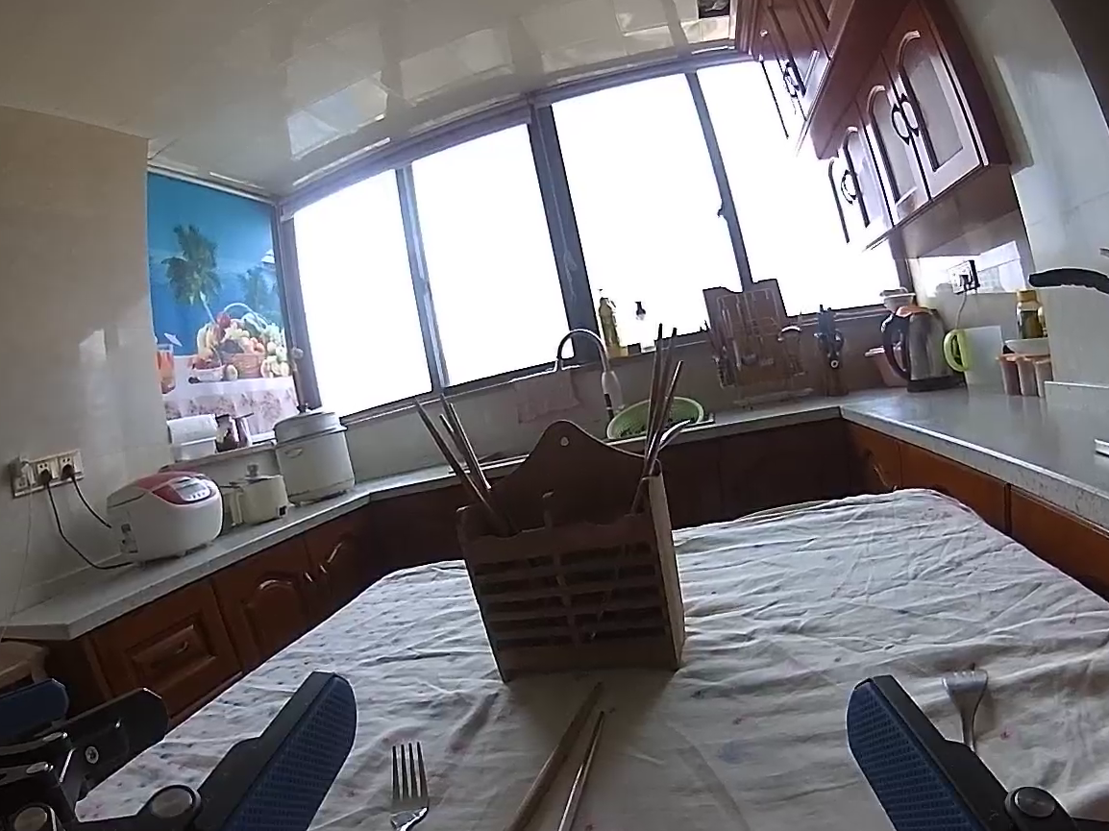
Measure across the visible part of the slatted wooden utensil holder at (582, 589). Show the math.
True size ~ 18.9 cm
Edges: (548, 428), (586, 668)
Size in the image = sqrt((586 - 548)**2 + (668 - 428)**2) = 243 px
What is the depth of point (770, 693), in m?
0.349
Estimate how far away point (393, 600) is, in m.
0.715
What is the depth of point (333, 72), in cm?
151.8
